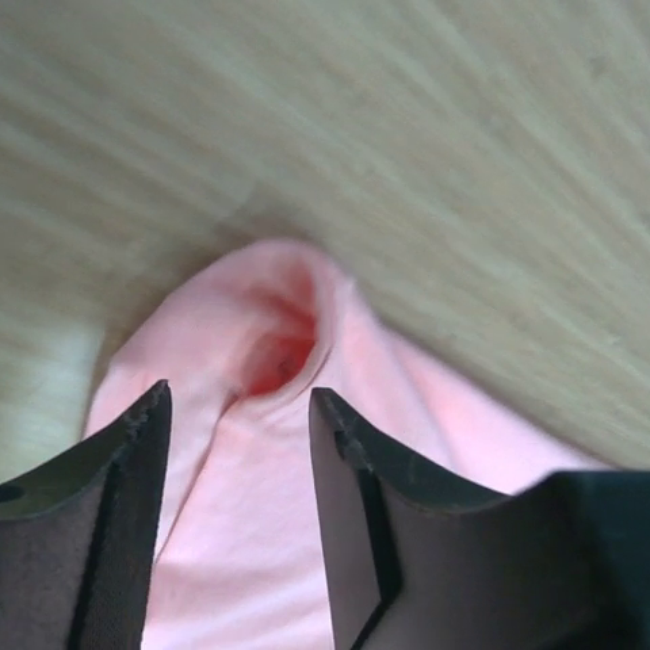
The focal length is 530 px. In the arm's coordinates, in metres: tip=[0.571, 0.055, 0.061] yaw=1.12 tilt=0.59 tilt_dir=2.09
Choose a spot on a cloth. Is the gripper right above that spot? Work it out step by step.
Cloth: pixel (274, 324)
Where the gripper would land: (207, 343)
Offset right in the picture ≈ 0.023 m
Offset up in the picture ≈ 0.005 m
Picture right, in the arm's axes = (cos(yaw), sin(yaw)) = (cos(1.12), sin(1.12)) = (0.436, 0.900)
Picture up, in the arm's axes = (-sin(yaw), cos(yaw)) = (-0.900, 0.436)
Move = offset right · picture right + offset up · picture up = 0.023 · (0.436, 0.900) + 0.005 · (-0.900, 0.436) = (0.006, 0.023) m
Target = tip + move = (0.571, 0.055) + (0.006, 0.023) = (0.577, 0.078) m
Length of the move = √(0.006² + 0.023²) = 0.024 m
Lined up (within 0.02 m)? 0.024 ≥ 0.02, so no
